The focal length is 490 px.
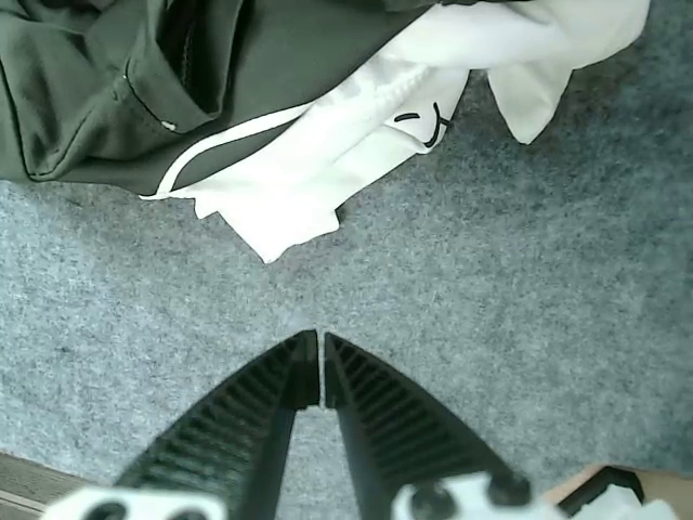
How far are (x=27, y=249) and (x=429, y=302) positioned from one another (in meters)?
0.208

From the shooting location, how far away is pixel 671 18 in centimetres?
18.2

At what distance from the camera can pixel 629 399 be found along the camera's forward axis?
21.5cm

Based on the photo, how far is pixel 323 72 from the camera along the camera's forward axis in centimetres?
16.4

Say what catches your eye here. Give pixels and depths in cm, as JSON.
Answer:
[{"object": "white shirt", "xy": [357, 152], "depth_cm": 19.9}]

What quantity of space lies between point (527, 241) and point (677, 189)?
0.195ft

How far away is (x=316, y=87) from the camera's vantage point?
6.58 inches

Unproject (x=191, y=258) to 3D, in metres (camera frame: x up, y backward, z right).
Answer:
(0.001, -0.240, -0.075)

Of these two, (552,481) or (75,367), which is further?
(75,367)

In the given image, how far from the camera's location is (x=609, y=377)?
215 millimetres

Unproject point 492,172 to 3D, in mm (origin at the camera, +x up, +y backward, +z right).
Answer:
(37, -206, 62)

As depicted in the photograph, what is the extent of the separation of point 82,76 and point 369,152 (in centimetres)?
11.1

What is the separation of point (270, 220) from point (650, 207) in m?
0.155

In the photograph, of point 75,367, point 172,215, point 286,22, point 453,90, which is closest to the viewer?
point 286,22

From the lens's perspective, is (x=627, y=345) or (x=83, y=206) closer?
(x=627, y=345)

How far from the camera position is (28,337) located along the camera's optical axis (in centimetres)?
26.8

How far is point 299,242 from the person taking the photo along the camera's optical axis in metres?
0.211

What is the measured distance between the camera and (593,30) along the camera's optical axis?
0.159 metres
